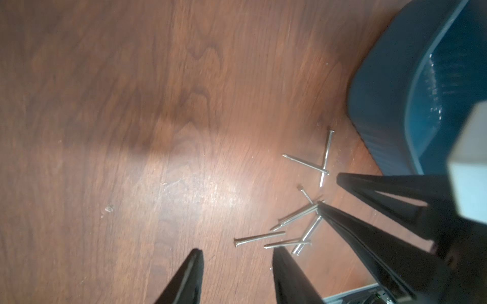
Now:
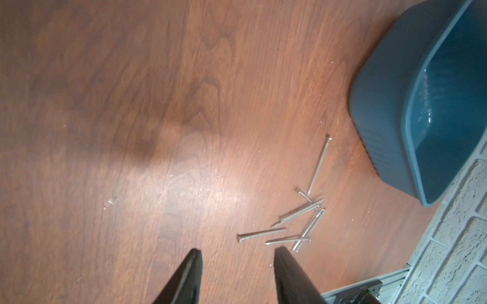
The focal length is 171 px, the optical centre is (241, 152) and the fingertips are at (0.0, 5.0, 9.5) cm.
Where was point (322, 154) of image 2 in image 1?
[321, 156]
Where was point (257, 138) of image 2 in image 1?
[249, 144]
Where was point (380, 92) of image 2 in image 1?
[378, 93]
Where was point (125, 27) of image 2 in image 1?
[112, 46]
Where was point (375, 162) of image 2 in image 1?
[379, 163]
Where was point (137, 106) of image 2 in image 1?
[128, 119]
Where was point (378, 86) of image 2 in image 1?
[376, 87]
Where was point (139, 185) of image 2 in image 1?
[133, 193]
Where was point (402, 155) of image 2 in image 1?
[404, 157]
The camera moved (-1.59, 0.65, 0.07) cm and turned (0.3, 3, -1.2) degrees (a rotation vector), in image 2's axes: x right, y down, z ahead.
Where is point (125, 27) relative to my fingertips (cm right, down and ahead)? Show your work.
Same point in image 1: (112, 46)
Lens distortion: small
Corrected for the turn = (112, 46) rotated by (-0.3, -3, 1.2) degrees = (100, 40)
Shift in x = 100 - 125 = -25 px
Pixels from centre = 100 - 241 = -141 px
Depth = (focal length × move right - pixels from centre × move ahead) / shift = (171 × (-1.59) - (-141) × 0.07) / (-25) = (-271.89 - (-9.87)) / (-25) = -262.02 / (-25) = 10.5 cm
Right of the camera ≈ -7.1 cm
Down from the camera ≈ -7.3 cm
From the fingertips = (right, down, depth) - fingertips = (-7.1, -7.3, 10.5) - (0.0, 5.0, 9.5) = (-7.1, -12.3, 1.0) cm
Is that point where the fingertips would close? no
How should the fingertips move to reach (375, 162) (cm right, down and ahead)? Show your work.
Same point in image 1: (379, 163)
Lens distortion: small, but non-square pixels can throw off triangulation
Depth ≈ 25.0 cm
Right of the camera ≈ 19.8 cm
Down from the camera ≈ 1.2 cm
From the fingertips = (right, down, depth) - fingertips = (19.8, 1.2, 25.0) - (0.0, 5.0, 9.5) = (19.8, -3.8, 15.5) cm
Is that point where the fingertips would close? no
